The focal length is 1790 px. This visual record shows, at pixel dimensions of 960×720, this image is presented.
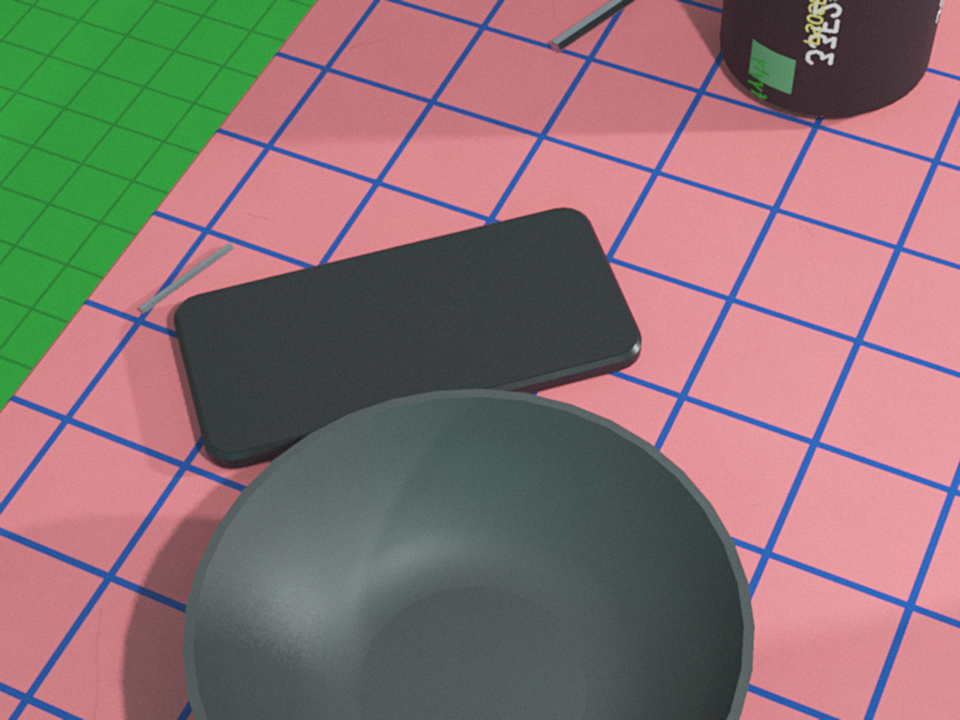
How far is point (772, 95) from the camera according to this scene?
26.11 inches

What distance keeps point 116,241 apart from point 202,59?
0.857 ft

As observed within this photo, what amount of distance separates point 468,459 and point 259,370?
8.7 cm

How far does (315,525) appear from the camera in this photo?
1.765 feet

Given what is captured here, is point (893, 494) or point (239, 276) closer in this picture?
point (893, 494)

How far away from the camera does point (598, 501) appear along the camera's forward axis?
0.540 meters

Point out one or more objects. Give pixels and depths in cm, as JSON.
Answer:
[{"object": "phone", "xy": [402, 330], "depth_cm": 60.3}]

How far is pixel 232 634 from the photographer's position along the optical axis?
1.673 ft

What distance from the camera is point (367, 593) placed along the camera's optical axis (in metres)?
0.544

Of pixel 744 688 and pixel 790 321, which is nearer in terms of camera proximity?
pixel 744 688

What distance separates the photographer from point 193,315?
60.9 centimetres

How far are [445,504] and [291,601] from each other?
5.6 centimetres

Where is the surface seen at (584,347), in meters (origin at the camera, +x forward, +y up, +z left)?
(0.596, 0.004, -0.035)

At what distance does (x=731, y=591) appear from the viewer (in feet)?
1.642

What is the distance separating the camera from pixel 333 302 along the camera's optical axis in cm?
61.1

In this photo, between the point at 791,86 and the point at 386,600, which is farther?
the point at 791,86

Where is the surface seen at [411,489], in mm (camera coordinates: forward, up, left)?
(549, -40, 21)

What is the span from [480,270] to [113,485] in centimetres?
14.4
